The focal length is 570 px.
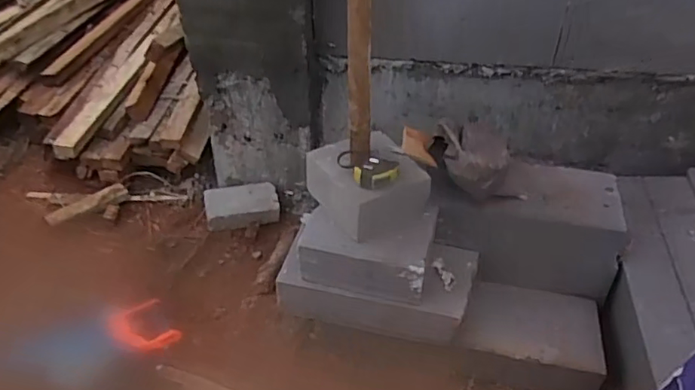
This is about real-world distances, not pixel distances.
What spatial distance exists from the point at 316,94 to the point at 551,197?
0.662 m

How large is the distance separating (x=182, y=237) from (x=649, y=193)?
3.982 ft

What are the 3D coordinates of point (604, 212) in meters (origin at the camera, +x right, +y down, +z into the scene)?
(0.533, 0.037, 1.178)

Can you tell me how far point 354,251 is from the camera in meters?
1.101

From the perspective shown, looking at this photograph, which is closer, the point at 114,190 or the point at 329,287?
the point at 329,287

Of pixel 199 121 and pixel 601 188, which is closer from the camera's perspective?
pixel 601 188

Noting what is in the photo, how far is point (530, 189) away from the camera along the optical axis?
123.4 cm

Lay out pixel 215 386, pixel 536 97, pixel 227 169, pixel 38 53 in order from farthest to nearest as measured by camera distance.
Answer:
pixel 38 53
pixel 227 169
pixel 536 97
pixel 215 386

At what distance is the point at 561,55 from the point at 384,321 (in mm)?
793

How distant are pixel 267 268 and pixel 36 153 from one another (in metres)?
1.024

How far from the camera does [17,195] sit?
68.27 inches

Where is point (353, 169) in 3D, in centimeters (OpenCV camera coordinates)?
(1.1, -4.8, 109.1)

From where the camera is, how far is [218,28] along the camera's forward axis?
1.417 meters

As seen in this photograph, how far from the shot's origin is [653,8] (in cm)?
132.3

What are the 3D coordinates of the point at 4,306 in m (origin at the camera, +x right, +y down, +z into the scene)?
(-0.838, 0.273, 1.388)

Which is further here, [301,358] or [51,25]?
[51,25]

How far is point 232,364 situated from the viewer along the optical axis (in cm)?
124.5

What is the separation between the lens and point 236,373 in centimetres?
122.6

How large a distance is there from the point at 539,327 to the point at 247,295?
0.687 metres

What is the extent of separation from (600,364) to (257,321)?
2.478ft

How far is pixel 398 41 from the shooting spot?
1445 millimetres

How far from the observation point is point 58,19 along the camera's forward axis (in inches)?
92.35

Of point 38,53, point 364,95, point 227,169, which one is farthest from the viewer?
point 38,53
